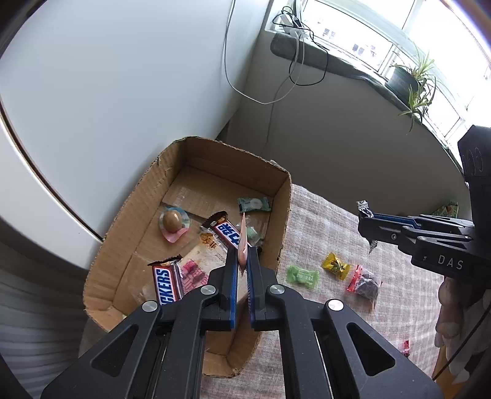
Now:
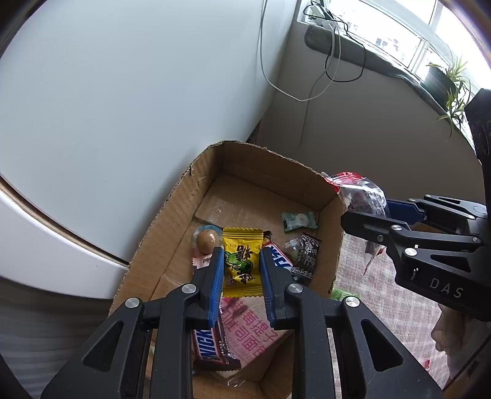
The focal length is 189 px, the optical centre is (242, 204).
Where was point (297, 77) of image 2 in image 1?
[263, 82]
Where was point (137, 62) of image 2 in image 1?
[120, 72]
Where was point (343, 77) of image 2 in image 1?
[305, 81]
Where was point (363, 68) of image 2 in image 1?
[325, 71]
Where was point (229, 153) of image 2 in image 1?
[192, 147]
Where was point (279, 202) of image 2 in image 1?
[236, 189]
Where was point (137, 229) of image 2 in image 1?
[113, 209]
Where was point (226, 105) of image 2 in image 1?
[191, 108]
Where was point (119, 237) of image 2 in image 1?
[98, 210]
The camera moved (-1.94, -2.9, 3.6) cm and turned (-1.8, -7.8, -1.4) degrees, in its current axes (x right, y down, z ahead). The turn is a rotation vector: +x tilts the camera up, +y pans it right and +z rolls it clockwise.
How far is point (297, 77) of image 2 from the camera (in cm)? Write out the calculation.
In image 1: (263, 82)
Lens distortion: too large to triangulate
Depth by eye ≈ 46.7 cm
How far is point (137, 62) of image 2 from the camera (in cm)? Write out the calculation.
In image 1: (120, 72)
Lens distortion: too large to triangulate
Depth by eye ≈ 8.1 cm
